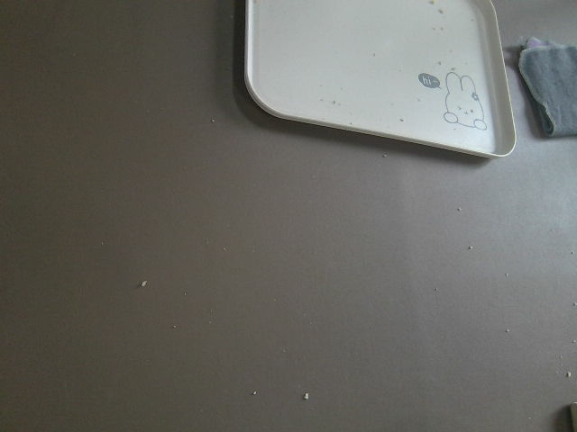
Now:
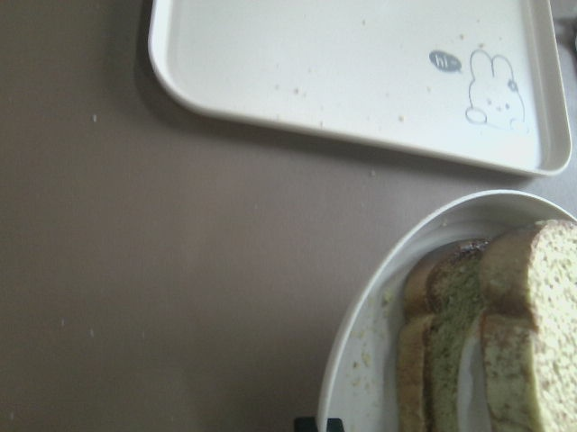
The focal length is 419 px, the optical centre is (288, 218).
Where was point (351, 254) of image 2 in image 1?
[374, 209]
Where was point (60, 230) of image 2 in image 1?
[202, 190]
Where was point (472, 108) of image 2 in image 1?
[448, 112]
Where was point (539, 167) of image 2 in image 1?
[494, 152]
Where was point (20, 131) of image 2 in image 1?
[172, 128]
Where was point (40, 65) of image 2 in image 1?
[179, 86]
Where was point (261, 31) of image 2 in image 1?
[309, 62]
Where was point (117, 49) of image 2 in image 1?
[223, 75]
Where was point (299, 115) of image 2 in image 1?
[337, 118]
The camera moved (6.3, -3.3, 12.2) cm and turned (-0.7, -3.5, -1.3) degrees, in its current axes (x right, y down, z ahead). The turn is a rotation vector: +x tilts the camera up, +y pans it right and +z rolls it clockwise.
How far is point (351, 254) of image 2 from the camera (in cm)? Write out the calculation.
Match in image 1: (374, 209)
Lens distortion: small
With the camera's turn undone = (374, 209) rotated by (0.7, 3.5, 1.3) degrees = (401, 206)
Parallax in x = 401 - 351 = 50 px
Pixels from centre = 401 - 288 = 113 px
Depth = (focal length · move right - pixels from centre · move ahead) / parallax = (419 · 6.3 - 113 · 12.2) / 50 = (2639.7 - 1378.6) / 50 = 1261.1 / 50 = 25.2 cm
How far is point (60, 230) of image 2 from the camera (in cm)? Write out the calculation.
Match in image 1: (202, 190)
Lens distortion: small
With the camera's turn undone = (202, 190) rotated by (0.7, 3.5, 1.3) degrees = (229, 184)
Parallax in x = 229 - 60 = 169 px
Pixels from centre = 229 - 288 = -59 px
Depth = (focal length · move right - pixels from centre · move ahead) / parallax = (419 · 6.3 - (-59) · 12.2) / 169 = (2639.7 - (-719.8)) / 169 = 3359.5 / 169 = 19.9 cm
